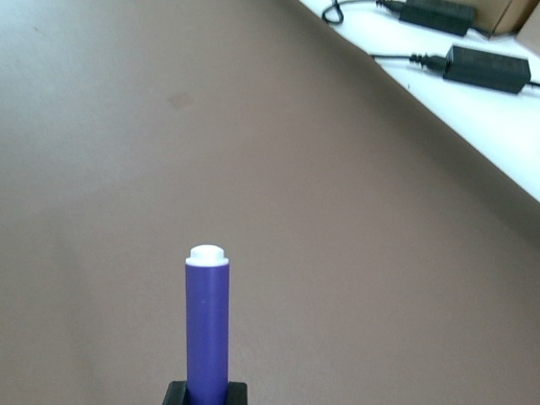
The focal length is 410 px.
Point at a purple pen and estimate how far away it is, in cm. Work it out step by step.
Pixel: (206, 265)
Edges: (187, 373), (227, 373)
Apparent size = 227 − 187 = 40 px
Real size ≈ 1.4 cm
Distance = focal length × real size ÷ apparent size = 410 × 1.4 ÷ 40 = 14.3 cm
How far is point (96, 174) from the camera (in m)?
0.43
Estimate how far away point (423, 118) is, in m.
0.51
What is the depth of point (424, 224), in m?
0.42
